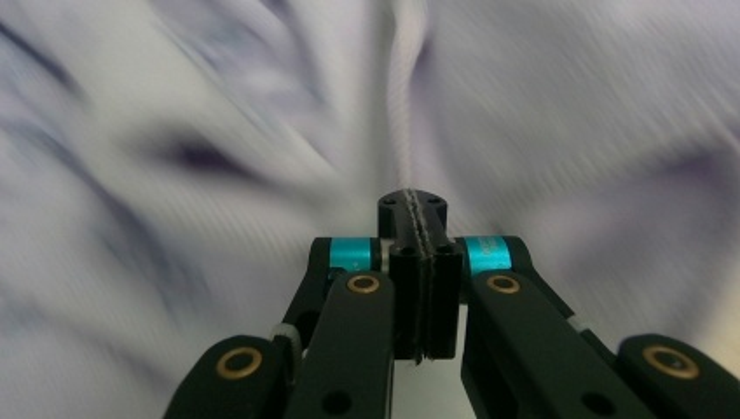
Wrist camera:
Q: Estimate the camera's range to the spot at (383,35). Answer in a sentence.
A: From the lens, the spot at (383,35) is about 15.9 cm away.
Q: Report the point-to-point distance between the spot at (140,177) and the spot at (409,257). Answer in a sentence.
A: A straight line from the spot at (140,177) to the spot at (409,257) would be 11.9 cm long.
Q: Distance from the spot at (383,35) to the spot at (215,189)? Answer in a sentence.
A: Between the spot at (215,189) and the spot at (383,35), the distance is 9.3 cm.
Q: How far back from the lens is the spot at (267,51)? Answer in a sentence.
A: The range from the camera to the spot at (267,51) is 15.9 cm.
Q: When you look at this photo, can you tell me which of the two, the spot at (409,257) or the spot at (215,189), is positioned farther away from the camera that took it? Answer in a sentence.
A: Of the spot at (409,257) and the spot at (215,189), the one farther from the camera is the spot at (215,189).
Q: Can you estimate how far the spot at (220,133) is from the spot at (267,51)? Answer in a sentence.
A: The 3D distance between the spot at (267,51) and the spot at (220,133) comes to 4.1 cm.
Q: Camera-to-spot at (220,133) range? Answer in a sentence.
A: The image puts the spot at (220,133) at a depth of 15.1 cm.
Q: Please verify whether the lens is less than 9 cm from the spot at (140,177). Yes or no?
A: no
